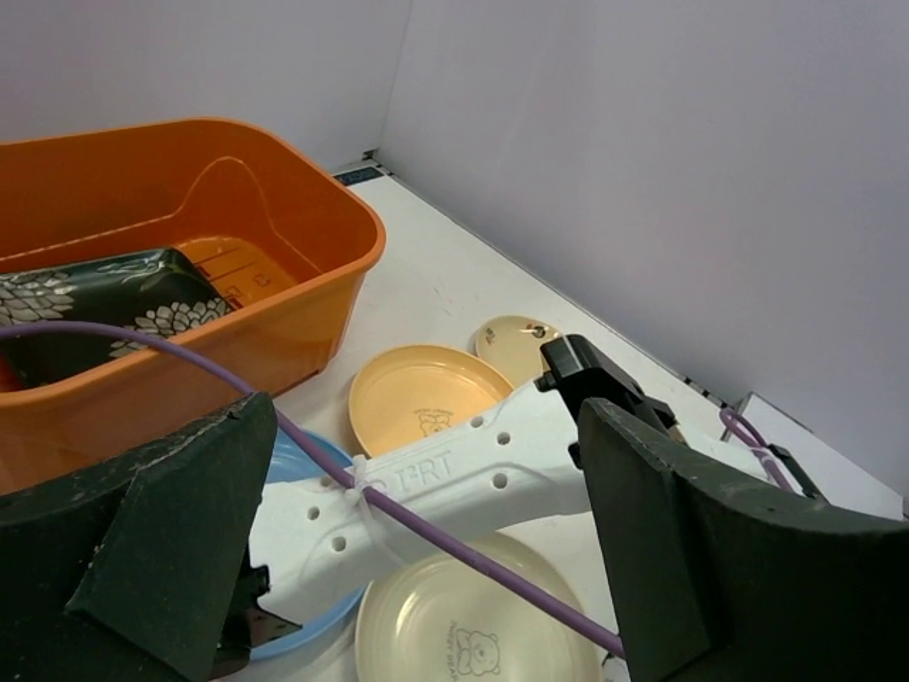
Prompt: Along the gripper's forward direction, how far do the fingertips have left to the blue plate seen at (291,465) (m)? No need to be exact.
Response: Approx. 0.16m.

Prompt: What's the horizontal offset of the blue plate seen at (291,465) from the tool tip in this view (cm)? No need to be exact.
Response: For the blue plate seen at (291,465): 14cm left.

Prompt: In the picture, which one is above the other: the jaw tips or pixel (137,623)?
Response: The jaw tips appear above pixel (137,623) in the picture.

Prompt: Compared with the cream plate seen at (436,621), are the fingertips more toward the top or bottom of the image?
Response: The fingertips are closer to the top edge than the cream plate seen at (436,621).

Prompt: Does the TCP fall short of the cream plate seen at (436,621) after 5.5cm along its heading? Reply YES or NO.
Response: NO

